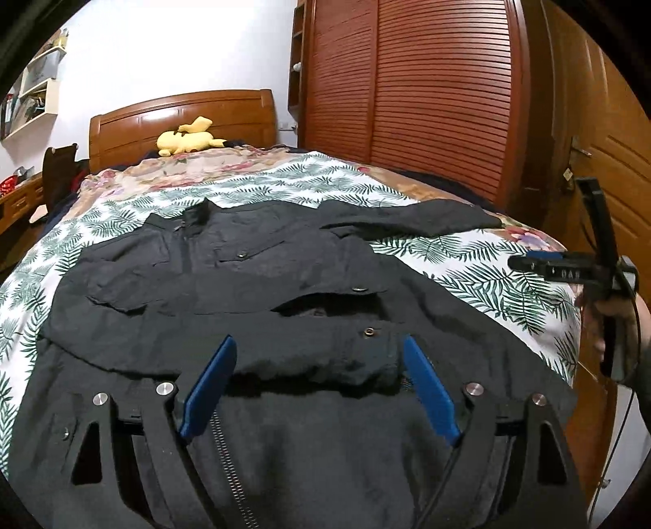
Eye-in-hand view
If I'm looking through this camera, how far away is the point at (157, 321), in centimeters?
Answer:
The camera is 20.9 cm from the point at (157, 321).
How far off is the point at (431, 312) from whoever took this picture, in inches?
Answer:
Close to 9.4 in.
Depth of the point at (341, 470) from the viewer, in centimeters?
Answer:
Estimated at 11.6 cm.
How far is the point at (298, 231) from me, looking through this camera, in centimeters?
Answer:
About 40.1 cm.
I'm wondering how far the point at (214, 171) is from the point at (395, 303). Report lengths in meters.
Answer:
The distance is about 1.040 m.
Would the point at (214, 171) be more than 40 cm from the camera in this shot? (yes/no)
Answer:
Yes
